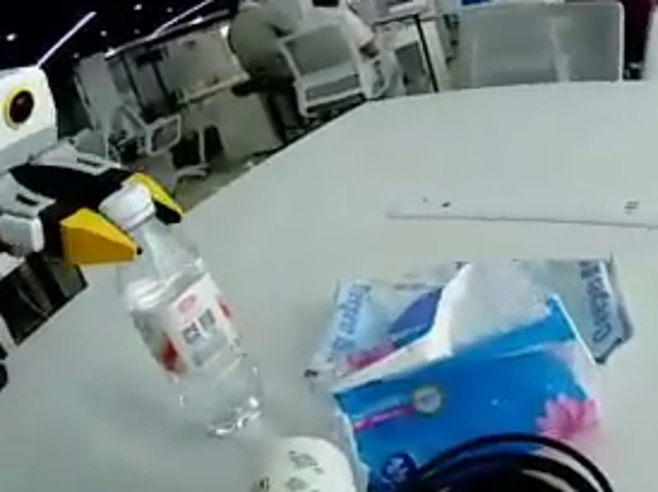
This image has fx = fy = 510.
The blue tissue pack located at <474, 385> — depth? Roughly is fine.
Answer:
Approximately 25 centimetres
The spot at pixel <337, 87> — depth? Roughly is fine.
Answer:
Approximately 277 centimetres
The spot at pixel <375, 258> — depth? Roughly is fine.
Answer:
Approximately 50 centimetres
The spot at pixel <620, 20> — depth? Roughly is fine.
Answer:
Approximately 85 centimetres
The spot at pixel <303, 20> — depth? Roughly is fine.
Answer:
Approximately 272 centimetres
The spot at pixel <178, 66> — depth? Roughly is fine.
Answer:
Approximately 520 centimetres
